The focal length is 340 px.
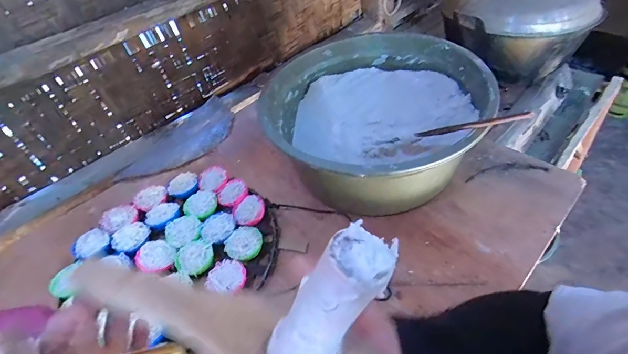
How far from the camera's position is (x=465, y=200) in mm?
615

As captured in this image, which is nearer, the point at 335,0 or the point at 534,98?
the point at 534,98

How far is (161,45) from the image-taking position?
0.832 metres

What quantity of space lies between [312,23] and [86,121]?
27.52 inches

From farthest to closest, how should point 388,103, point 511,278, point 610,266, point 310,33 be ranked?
point 610,266, point 310,33, point 388,103, point 511,278

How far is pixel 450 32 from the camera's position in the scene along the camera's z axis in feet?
3.435

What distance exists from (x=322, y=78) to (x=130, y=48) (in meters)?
0.444

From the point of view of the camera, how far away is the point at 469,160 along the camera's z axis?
26.74 inches

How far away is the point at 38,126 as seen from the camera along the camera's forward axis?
772mm

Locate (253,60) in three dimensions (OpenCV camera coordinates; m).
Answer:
(-0.179, -0.346, 1.027)

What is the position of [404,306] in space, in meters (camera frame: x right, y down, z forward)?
(0.136, 0.194, 0.499)

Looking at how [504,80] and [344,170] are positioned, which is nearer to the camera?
[344,170]

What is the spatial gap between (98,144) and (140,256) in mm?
433

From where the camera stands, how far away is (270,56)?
1.062 metres

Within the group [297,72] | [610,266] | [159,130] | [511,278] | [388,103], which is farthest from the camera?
[610,266]

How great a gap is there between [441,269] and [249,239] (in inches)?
12.26

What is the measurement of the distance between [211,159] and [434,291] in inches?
21.54

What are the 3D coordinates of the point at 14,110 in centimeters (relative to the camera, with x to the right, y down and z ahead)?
(-62.4, -13.8, 73.9)

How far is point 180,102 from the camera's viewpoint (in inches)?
36.60

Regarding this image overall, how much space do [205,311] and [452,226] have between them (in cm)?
47.8

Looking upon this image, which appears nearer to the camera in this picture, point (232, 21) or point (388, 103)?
point (388, 103)

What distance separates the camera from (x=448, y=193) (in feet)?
2.045

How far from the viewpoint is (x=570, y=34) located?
86.3 centimetres
